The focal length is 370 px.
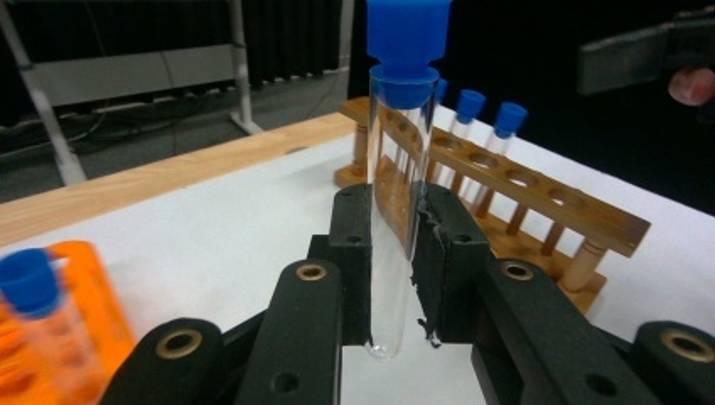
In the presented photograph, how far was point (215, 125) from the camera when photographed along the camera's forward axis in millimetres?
1802

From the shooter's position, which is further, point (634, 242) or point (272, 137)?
point (272, 137)

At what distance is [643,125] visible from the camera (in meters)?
0.809

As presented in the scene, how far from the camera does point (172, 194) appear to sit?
1.102 ft

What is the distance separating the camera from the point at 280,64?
7.450 ft

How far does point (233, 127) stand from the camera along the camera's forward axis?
1.813 metres

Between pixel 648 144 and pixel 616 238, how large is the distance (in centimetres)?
80.6

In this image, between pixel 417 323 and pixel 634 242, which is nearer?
pixel 634 242

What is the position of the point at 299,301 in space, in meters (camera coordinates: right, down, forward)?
(-0.010, 0.017, 0.063)

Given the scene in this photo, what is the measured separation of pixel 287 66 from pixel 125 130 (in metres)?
1.036

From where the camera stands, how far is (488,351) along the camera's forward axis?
0.238 ft

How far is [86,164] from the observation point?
56.66 inches

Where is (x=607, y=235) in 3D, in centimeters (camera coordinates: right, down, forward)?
(14.1, 1.8, 20.4)

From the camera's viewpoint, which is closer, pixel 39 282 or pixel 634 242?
pixel 39 282

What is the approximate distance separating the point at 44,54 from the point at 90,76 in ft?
0.924

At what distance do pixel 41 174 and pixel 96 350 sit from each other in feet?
5.428

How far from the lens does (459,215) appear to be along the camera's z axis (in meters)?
0.085
